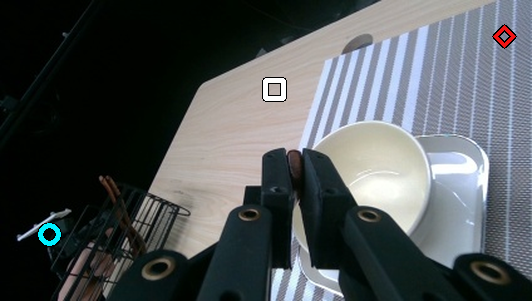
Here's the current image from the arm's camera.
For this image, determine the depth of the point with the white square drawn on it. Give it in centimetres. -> 50.5 centimeters.
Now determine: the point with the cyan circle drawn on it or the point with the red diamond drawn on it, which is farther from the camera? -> The point with the cyan circle drawn on it.
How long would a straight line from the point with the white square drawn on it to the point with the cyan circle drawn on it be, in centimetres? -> 112.1 centimeters.
